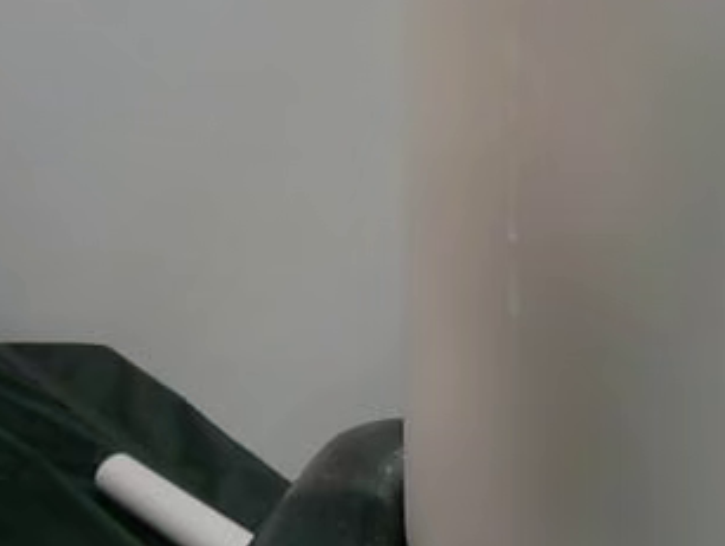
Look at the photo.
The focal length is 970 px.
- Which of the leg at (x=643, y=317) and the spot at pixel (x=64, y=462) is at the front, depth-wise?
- The leg at (x=643, y=317)
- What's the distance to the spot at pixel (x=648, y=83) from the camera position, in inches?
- 2.1 in
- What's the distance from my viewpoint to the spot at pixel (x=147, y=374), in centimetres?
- 80.1 cm
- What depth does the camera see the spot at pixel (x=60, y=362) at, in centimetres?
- 75.9 cm
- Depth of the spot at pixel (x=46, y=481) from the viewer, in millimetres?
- 566 mm
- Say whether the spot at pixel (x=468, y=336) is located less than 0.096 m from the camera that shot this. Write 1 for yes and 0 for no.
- 1
